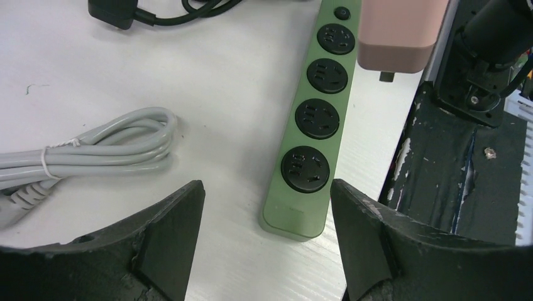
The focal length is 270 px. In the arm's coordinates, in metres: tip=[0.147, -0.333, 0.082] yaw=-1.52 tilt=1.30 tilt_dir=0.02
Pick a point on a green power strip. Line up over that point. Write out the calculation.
Green power strip: pixel (296, 203)
Going straight down, the gripper lands at: (260, 204)
Gap right in the picture ~ 0.025 m
Gap up in the picture ~ 0.000 m
Picture right, in the arm's axes = (cos(yaw), sin(yaw)) = (cos(-1.52), sin(-1.52)) = (0.051, -0.999)
Picture up, in the arm's axes = (-sin(yaw), cos(yaw)) = (0.999, 0.051)
Move = gap right * picture right + gap up * picture up = 0.025 * (0.051, -0.999) + 0.000 * (0.999, 0.051) = (0.001, -0.025) m
New position = tip + move = (0.147, -0.333) + (0.001, -0.025) = (0.148, -0.358) m
Length of the move = sqrt(0.001**2 + (-0.025)**2) = 0.025 m
Lined up before moving (within 0.02 m)? 0.025 >= 0.02, so no
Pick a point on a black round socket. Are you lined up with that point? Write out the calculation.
Black round socket: pixel (304, 162)
Going straight down, the gripper lands at: (260, 204)
Gap right in the picture ~ 0.032 m
Gap up in the picture ~ 0.030 m
Picture right, in the arm's axes = (cos(yaw), sin(yaw)) = (cos(-1.52), sin(-1.52)) = (0.051, -0.999)
Picture up, in the arm's axes = (-sin(yaw), cos(yaw)) = (0.999, 0.051)
Move = gap right * picture right + gap up * picture up = 0.032 * (0.051, -0.999) + 0.030 * (0.999, 0.051) = (0.032, -0.030) m
New position = tip + move = (0.147, -0.333) + (0.032, -0.030) = (0.179, -0.363) m
Length of the move = sqrt(0.032**2 + (-0.030)**2) = 0.044 m
Lined up (within 0.02 m)? 0.044 >= 0.02, so no
